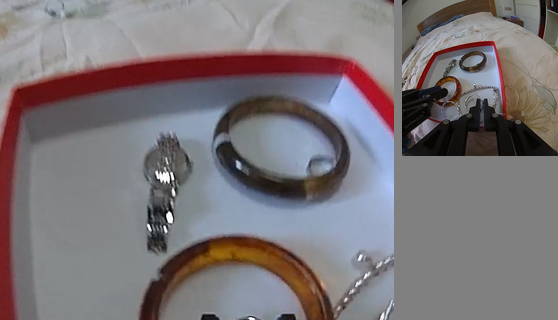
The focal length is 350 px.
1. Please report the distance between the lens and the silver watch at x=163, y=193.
16.4 cm, roughly.
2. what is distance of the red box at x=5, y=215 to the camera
The red box at x=5, y=215 sits about 12.3 cm away.
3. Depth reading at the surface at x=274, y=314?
Depth: 12.7 cm.
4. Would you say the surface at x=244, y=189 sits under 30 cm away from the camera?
Yes.
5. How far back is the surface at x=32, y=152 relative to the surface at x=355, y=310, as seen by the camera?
5.1 cm behind.
